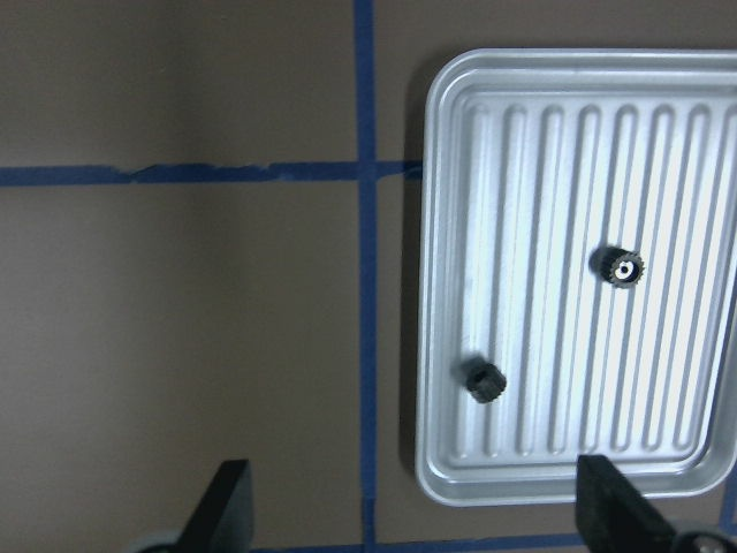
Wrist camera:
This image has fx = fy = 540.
Poking the ribbed metal tray located at (564, 154) so it moves toward the image's vertical centre line: left or right side? right
Scanning the photo from its left edge to its right, does the centre come before or after the ribbed metal tray located at (564, 154)? before
